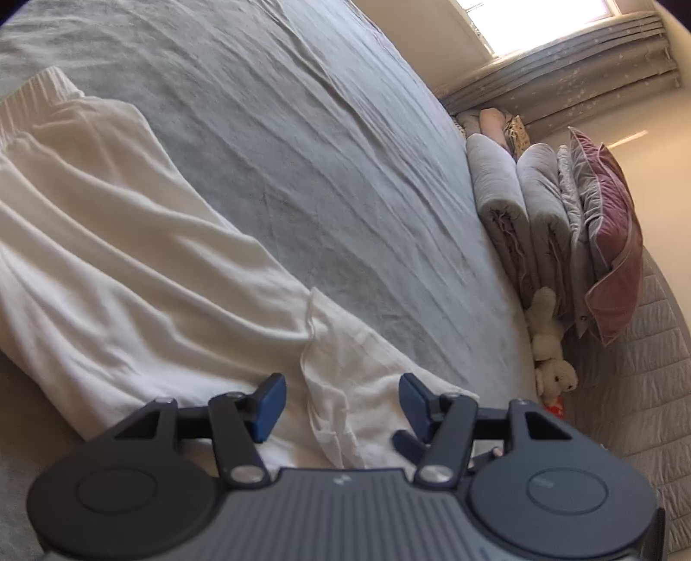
Input: How far away does the spot at x=185, y=527 sit from the point where this was shot?
Output: I'd say 42 millimeters.
Input: Looking at this photo, is the spot at x=123, y=92 or the spot at x=288, y=109 farther from where the picture was taken?
Output: I'd go with the spot at x=288, y=109.
Input: Which is further into the scene, the spot at x=147, y=424 or the spot at x=207, y=247?
Output: The farther one is the spot at x=207, y=247.
Input: Is the spot at x=547, y=118 less than 1300 millimeters away from where the picture was taken?
Output: Nope
Input: Checking: how far is the spot at x=289, y=210 from my camera right now?
Output: It's about 221 millimeters away.
Input: Report the point-to-point distance between the spot at x=289, y=210 and the spot at x=147, y=424.
Output: approx 177 millimeters
Input: How far is it from the spot at x=207, y=247 over to the spot at x=185, y=527?
Output: It comes to 124 millimeters.
